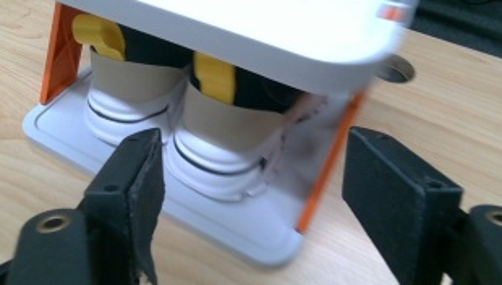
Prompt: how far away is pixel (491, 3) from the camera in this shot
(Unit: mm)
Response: around 1886 millimeters

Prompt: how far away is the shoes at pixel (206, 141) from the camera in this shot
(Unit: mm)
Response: around 229 millimeters

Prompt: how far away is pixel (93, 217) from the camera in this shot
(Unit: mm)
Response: around 69 millimeters

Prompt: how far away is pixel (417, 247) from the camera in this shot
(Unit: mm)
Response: around 77 millimeters

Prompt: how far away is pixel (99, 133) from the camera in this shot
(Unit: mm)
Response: around 260 millimeters

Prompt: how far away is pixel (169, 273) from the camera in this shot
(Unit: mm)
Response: around 228 millimeters

